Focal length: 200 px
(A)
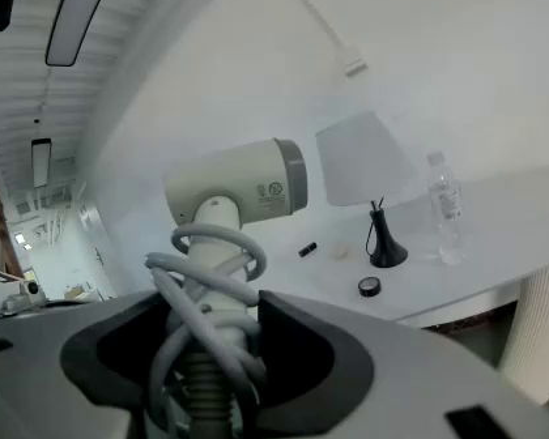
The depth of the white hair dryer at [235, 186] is 151 millimetres.
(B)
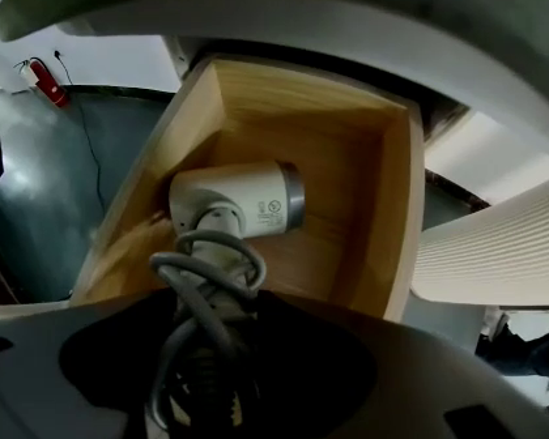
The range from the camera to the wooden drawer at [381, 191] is 199 millimetres.
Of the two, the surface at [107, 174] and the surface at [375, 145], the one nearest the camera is the surface at [375, 145].
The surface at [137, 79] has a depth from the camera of 791 millimetres.
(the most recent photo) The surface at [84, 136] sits 878 millimetres from the camera.
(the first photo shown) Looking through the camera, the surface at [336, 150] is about 412 millimetres away.
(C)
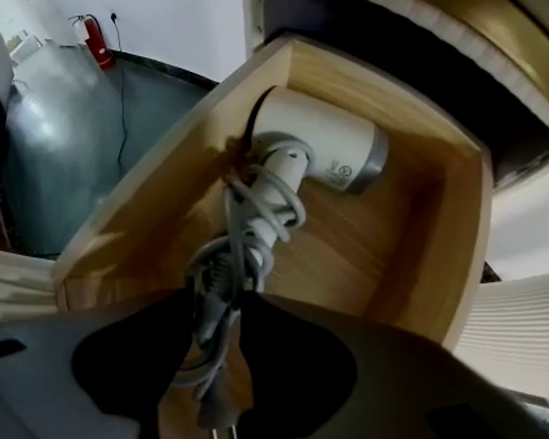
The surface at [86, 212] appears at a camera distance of 767 millimetres.
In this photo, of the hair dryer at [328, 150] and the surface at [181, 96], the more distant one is the surface at [181, 96].
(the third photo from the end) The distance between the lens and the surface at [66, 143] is 1618 millimetres.
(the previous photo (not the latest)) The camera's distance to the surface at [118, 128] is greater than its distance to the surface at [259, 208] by 769 millimetres.
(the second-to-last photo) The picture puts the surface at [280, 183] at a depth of 146 millimetres.
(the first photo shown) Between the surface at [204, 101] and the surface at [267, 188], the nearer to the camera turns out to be the surface at [267, 188].
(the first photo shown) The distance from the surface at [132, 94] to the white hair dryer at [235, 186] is 1746 millimetres.
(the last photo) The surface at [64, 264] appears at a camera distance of 79 millimetres.
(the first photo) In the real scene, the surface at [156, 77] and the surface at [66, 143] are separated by 2135 millimetres, point to point.
